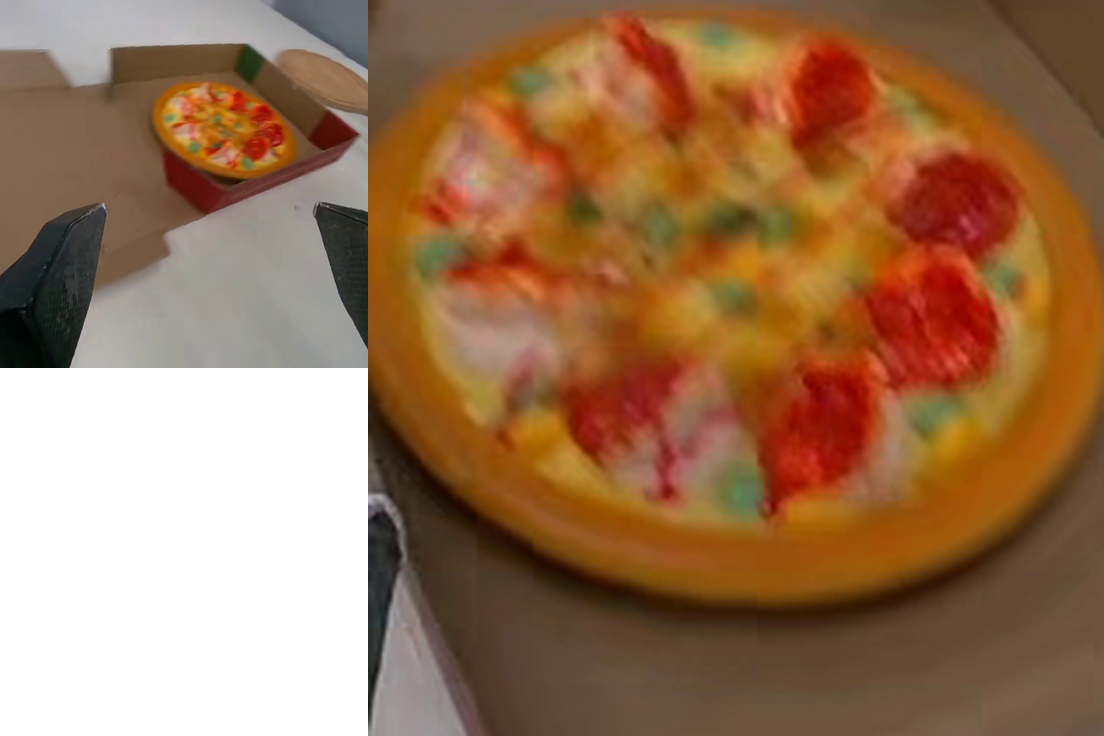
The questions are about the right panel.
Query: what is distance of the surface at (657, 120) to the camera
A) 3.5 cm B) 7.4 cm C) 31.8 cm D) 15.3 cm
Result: C) 31.8 cm
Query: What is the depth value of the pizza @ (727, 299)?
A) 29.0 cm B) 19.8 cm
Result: A) 29.0 cm
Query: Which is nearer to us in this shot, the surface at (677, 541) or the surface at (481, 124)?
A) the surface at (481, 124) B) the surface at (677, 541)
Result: B) the surface at (677, 541)
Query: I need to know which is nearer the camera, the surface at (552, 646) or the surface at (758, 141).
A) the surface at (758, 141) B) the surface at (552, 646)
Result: B) the surface at (552, 646)
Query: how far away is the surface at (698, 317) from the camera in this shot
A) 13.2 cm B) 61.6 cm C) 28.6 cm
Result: C) 28.6 cm
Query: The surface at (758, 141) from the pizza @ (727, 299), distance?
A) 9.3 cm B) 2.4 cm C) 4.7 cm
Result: C) 4.7 cm
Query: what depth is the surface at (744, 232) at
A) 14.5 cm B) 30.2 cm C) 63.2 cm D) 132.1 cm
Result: B) 30.2 cm
